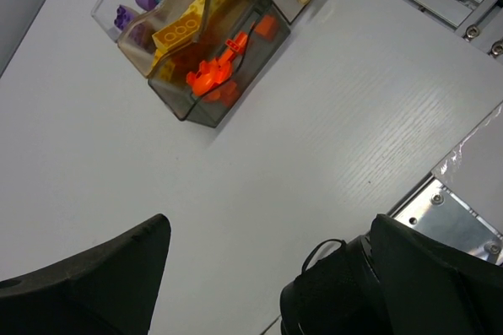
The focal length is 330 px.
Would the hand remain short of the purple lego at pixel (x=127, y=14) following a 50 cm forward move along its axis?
no
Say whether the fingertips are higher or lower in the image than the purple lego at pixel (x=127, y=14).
In the image, the fingertips appear lower than the purple lego at pixel (x=127, y=14).
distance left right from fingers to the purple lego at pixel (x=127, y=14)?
The left-right offset of the purple lego at pixel (x=127, y=14) with respect to the end effector is 0.197 m to the left.
